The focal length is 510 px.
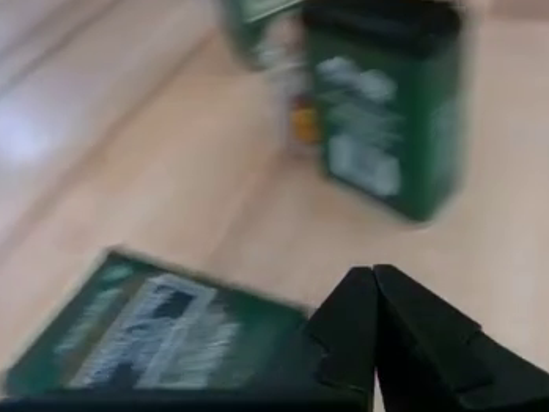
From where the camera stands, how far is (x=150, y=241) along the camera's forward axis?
0.228 m

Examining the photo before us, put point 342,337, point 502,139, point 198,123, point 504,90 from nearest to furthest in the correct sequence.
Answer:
point 342,337, point 502,139, point 504,90, point 198,123

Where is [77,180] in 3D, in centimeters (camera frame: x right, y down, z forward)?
(-10.1, -1.3, 27.1)

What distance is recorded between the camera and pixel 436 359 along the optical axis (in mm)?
64

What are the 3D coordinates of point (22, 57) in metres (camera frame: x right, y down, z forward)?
(-0.187, -0.111, 0.392)

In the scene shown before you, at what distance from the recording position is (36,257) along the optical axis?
0.773 feet

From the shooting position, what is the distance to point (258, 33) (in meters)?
0.293

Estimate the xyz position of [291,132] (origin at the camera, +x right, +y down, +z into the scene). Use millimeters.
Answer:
(9, -37, 257)

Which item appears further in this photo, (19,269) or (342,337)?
(19,269)

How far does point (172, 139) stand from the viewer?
280mm

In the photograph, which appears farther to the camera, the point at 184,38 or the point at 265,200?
the point at 184,38

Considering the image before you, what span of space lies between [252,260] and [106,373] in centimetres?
7.7

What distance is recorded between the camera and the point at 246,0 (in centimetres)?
27.8

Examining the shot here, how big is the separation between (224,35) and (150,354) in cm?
26.4

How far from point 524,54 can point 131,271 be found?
0.777ft

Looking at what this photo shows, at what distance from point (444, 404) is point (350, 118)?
0.461 feet

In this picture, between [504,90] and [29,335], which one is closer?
[29,335]

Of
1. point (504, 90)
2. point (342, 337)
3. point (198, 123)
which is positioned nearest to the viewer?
point (342, 337)

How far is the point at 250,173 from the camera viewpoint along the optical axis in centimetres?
24.7

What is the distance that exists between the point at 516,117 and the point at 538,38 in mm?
76

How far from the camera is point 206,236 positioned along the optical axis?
22.3cm

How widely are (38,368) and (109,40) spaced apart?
293 millimetres

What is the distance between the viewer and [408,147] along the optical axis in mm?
176
